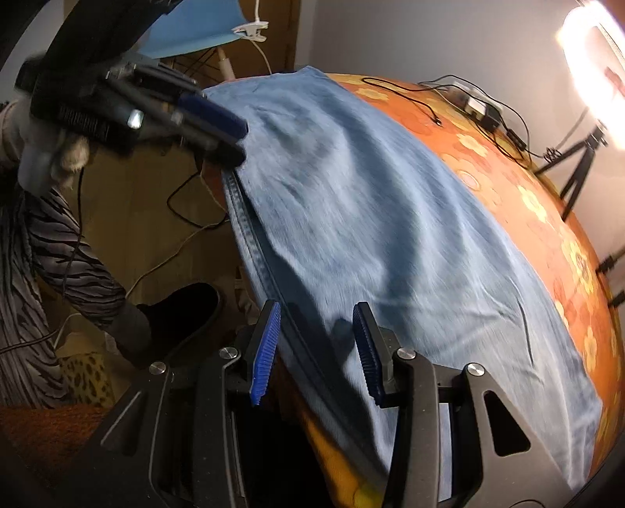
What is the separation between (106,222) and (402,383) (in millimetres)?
930

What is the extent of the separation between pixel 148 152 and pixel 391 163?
3.385ft

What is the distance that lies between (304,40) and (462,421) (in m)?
1.788

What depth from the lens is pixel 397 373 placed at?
0.073 metres

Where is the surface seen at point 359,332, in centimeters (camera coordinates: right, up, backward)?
(2.0, -3.9, -10.7)

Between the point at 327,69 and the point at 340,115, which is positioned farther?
the point at 327,69

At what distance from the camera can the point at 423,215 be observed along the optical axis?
18.4cm

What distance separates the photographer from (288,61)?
1287 millimetres

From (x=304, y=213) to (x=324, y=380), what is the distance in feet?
0.361

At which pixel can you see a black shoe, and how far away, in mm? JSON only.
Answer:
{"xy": [184, 313], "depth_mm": 441}

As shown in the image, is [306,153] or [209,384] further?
[306,153]

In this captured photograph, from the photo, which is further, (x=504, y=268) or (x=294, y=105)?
(x=294, y=105)

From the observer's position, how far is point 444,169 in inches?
9.31

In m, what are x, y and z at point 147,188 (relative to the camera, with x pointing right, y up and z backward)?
(-0.597, 0.216, -0.699)

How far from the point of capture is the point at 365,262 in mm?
158

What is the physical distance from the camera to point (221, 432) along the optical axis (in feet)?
0.149

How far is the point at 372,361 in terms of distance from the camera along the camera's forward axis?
8.2 centimetres

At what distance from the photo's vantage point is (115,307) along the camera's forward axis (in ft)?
1.042
